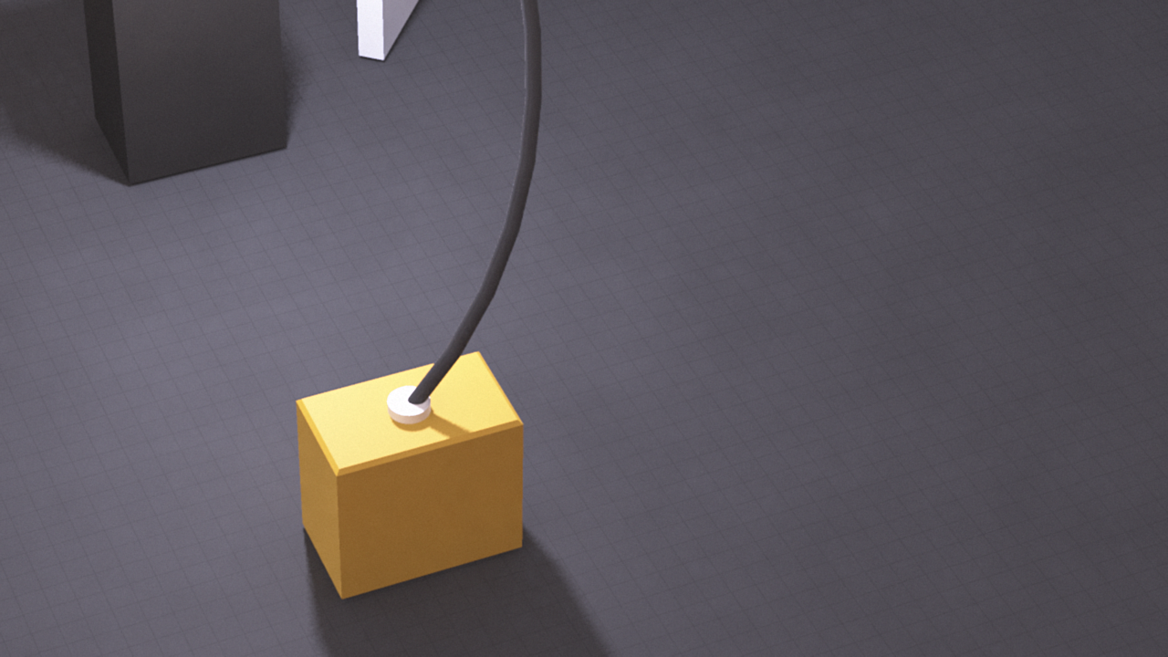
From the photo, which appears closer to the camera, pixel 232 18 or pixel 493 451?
pixel 493 451

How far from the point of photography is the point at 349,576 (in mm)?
1373

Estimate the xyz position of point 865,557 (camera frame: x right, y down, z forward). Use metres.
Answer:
(0.127, 0.103, 1.410)

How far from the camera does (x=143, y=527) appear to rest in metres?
1.414

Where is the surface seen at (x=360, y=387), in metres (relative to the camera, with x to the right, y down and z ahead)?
(-0.098, 0.026, 1.371)

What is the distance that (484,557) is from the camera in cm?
140.2

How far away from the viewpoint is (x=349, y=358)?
1504 millimetres

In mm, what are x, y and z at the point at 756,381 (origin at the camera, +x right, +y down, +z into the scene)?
(82, 26, 1497)

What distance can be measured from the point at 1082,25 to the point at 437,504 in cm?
55.0

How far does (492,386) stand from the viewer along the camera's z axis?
1373 mm

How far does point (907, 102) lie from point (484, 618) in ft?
1.441

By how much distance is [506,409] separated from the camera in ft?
4.470

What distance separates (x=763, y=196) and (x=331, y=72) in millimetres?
248

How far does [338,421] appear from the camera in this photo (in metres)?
1.355

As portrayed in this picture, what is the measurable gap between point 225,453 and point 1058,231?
44.3 cm

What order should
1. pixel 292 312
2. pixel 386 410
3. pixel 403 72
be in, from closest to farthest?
pixel 386 410
pixel 292 312
pixel 403 72

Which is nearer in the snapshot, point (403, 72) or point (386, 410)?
point (386, 410)

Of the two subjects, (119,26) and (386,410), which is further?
(119,26)

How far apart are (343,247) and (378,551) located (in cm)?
24.1

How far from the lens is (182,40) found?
1.555 m

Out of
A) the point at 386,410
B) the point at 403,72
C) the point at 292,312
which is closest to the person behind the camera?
the point at 386,410

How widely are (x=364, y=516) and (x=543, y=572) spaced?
0.093m

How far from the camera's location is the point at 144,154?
1.590m
